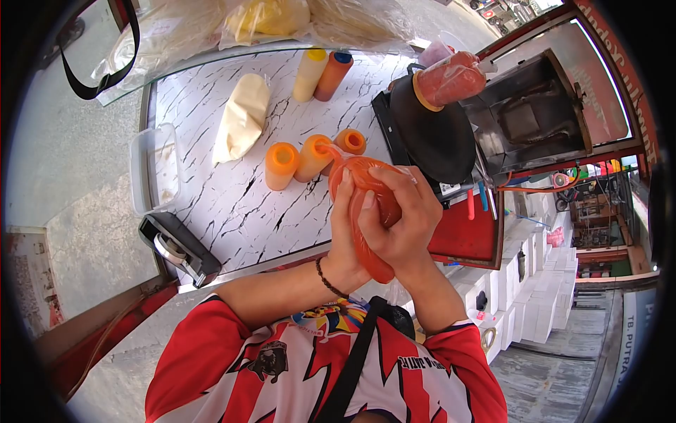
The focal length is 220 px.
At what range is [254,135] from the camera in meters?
0.452

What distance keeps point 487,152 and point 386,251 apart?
3.103 feet

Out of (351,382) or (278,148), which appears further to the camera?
(278,148)

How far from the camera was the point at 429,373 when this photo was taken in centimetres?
20.1

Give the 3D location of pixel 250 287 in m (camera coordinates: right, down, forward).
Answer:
(-0.124, 0.107, 0.286)

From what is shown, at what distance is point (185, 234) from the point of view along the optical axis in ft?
1.402

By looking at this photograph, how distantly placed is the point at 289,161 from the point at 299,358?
28.9 centimetres

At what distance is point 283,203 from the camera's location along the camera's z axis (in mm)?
515

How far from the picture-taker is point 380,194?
21.9 cm

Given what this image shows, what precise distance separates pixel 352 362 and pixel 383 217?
7.65 inches

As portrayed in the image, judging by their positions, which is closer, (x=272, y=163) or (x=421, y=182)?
(x=421, y=182)

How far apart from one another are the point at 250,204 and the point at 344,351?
0.381 meters

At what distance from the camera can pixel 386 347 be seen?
10.16 inches

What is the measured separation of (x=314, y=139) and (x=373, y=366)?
361mm

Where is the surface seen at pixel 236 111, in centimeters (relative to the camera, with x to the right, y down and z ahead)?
(-23.5, -24.1, 43.1)

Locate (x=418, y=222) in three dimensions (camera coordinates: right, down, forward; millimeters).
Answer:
(79, 8, 195)

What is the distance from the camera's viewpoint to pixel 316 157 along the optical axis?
365 mm

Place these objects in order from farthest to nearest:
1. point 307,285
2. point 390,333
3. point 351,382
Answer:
1. point 390,333
2. point 307,285
3. point 351,382

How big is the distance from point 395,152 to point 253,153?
38.7 centimetres

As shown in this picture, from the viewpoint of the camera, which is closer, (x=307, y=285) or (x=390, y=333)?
(x=307, y=285)

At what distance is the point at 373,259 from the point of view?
0.782 ft

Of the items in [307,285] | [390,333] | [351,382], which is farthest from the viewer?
[390,333]

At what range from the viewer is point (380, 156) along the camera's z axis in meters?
0.616
